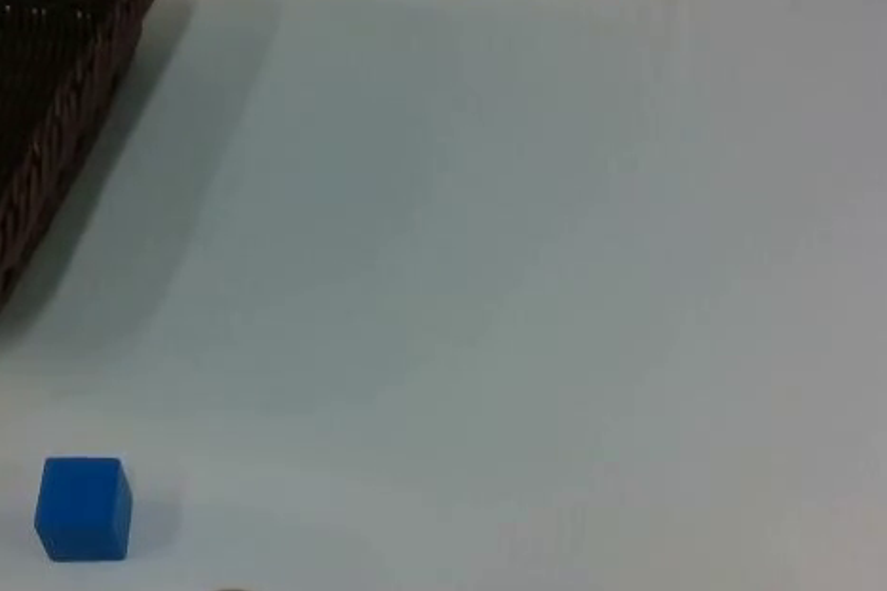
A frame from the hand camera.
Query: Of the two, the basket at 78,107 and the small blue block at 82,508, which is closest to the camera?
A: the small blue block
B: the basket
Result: A
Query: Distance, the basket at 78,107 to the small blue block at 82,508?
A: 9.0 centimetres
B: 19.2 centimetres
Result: B
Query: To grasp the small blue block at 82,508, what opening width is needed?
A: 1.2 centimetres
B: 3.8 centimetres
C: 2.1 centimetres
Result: B
